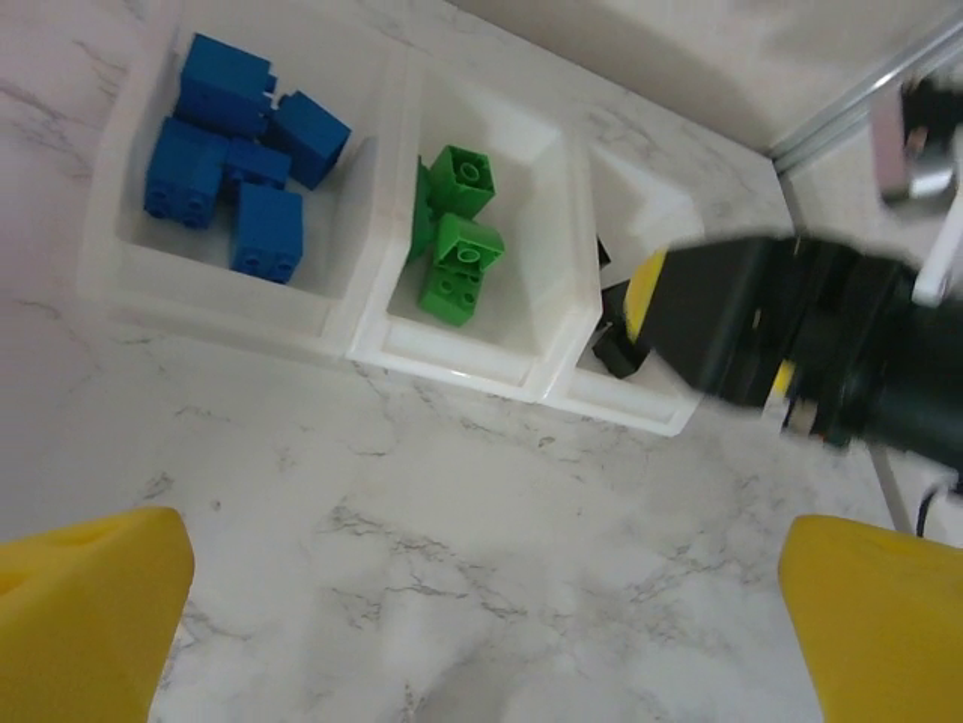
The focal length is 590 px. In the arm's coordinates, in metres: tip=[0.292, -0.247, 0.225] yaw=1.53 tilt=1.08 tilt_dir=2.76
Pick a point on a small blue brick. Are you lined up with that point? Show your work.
Small blue brick: pixel (185, 169)
Going straight down, the gripper lands at: (228, 608)
Gap right in the picture ≈ -0.067 m
Gap up in the picture ≈ 0.195 m
Picture right, in the arm's axes = (cos(yaw), sin(yaw)) = (cos(1.53), sin(1.53)) = (0.041, 0.999)
Picture up, in the arm's axes = (-sin(yaw), cos(yaw)) = (-0.999, 0.041)
Move = gap right × picture right + gap up × picture up = -0.067 × (0.041, 0.999) + 0.195 × (-0.999, 0.041) = (-0.198, -0.059) m
Goal = tip + move = (0.292, -0.247) + (-0.198, -0.059) = (0.094, -0.306) m
Length of the move = √((-0.198)² + (-0.059)²) = 0.207 m
Lined up (within 0.02 m)? 0.207 ≥ 0.02, so no
